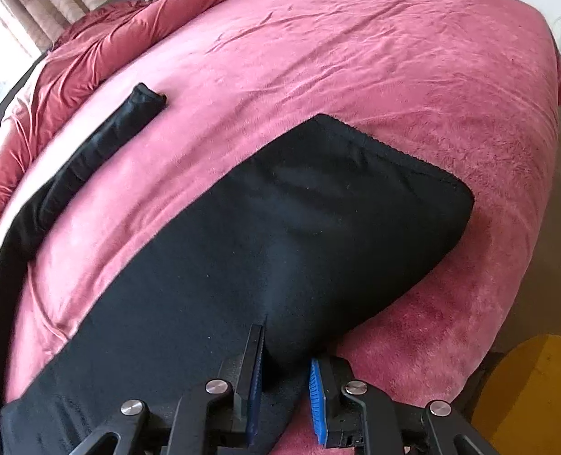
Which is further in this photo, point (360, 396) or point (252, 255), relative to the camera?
point (252, 255)

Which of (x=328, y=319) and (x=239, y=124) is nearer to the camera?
(x=328, y=319)

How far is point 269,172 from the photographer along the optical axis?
0.174m

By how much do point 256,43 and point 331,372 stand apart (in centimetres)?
43.5

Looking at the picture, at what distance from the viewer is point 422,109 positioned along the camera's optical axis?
7.11 inches

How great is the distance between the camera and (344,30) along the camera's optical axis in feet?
0.980

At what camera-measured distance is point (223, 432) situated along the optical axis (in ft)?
0.187

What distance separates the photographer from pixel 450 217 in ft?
0.382

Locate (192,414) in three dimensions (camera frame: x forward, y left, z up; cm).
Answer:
(5.8, 2.4, -4.8)

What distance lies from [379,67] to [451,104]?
8.6 cm

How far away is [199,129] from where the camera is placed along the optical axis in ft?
0.850

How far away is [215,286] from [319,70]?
232mm

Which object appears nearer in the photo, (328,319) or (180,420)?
(180,420)

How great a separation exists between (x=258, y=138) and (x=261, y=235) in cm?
10.2

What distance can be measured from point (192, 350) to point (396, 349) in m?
0.102

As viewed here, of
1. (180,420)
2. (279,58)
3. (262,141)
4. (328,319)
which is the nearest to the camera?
(180,420)

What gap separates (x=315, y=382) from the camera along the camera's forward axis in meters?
0.080

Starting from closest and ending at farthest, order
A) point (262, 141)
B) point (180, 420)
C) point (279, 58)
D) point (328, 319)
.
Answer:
point (180, 420) < point (328, 319) < point (262, 141) < point (279, 58)

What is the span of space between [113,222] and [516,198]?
0.322m

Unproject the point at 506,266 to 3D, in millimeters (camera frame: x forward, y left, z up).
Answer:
(110, -119, -16)

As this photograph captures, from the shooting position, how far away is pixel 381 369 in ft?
0.349

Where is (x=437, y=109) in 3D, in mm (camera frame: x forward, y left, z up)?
(177, -120, 95)

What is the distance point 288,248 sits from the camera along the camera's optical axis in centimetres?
13.4
